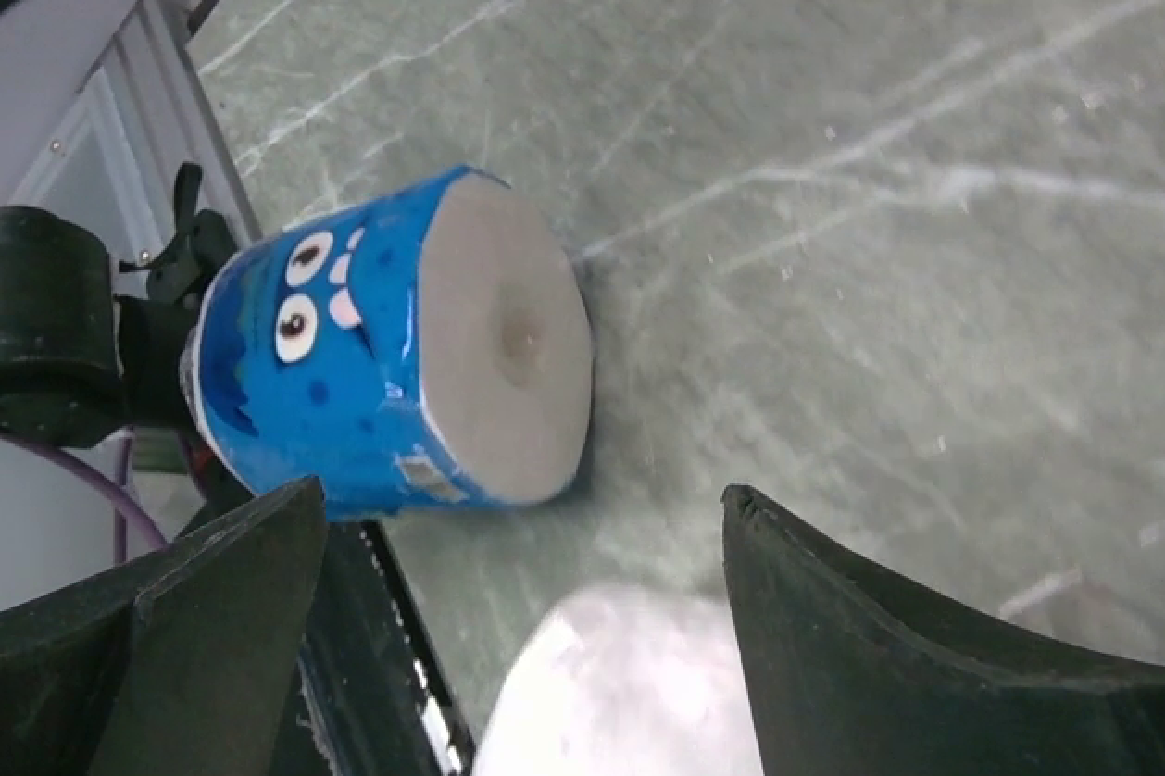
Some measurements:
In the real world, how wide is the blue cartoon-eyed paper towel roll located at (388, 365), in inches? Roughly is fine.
I'd estimate 4 inches.
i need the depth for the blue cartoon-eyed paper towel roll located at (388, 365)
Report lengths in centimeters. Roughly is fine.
Roughly 23 centimeters from the viewpoint.
